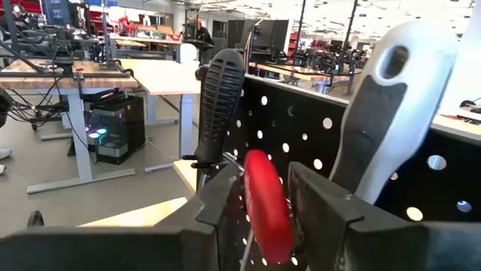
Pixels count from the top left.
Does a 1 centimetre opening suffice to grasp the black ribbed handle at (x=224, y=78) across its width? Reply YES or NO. NO
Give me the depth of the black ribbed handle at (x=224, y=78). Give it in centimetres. 17.0 centimetres
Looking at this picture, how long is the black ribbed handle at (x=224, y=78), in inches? 3.4 inches
